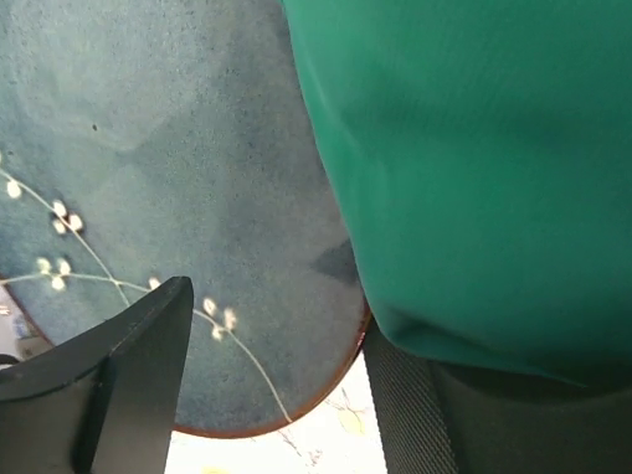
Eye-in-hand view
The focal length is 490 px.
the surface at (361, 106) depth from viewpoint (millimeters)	83
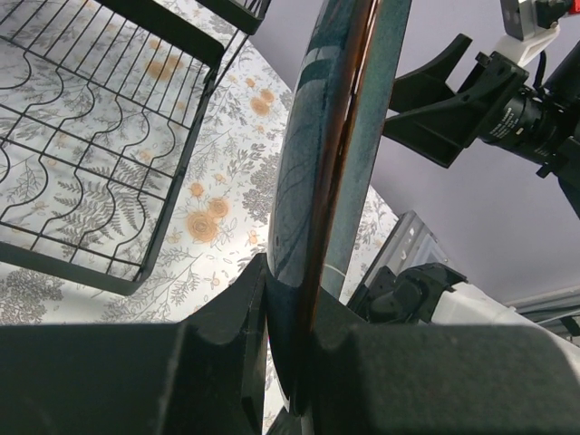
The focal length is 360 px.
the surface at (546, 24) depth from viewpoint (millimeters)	305
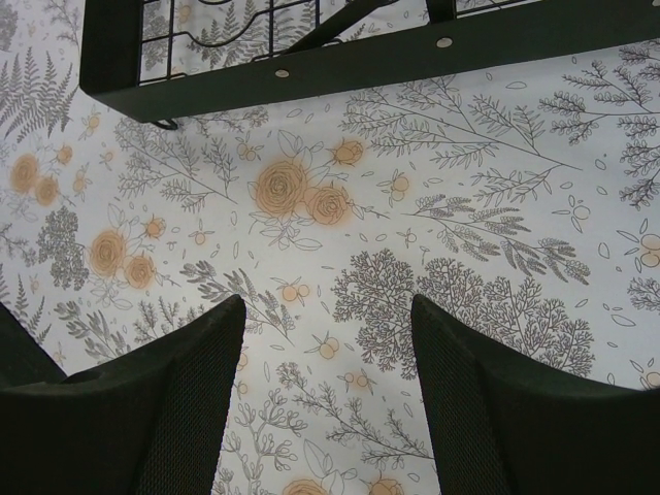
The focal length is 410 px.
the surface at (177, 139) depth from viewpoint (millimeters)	337
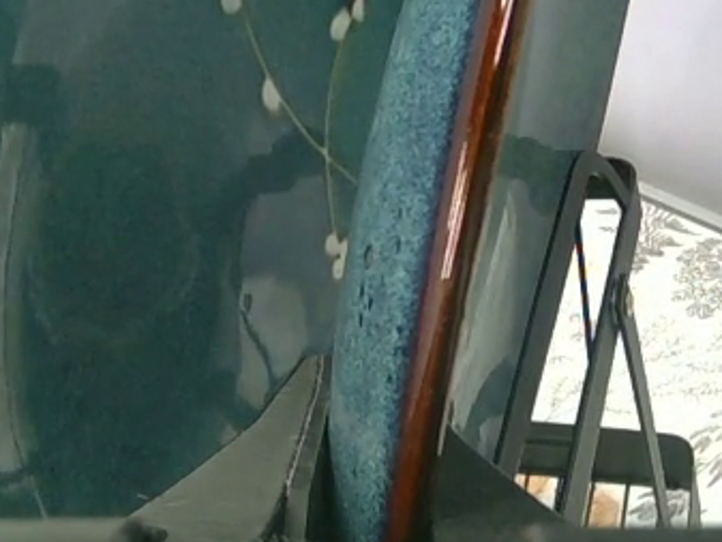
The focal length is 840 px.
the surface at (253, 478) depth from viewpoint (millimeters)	91
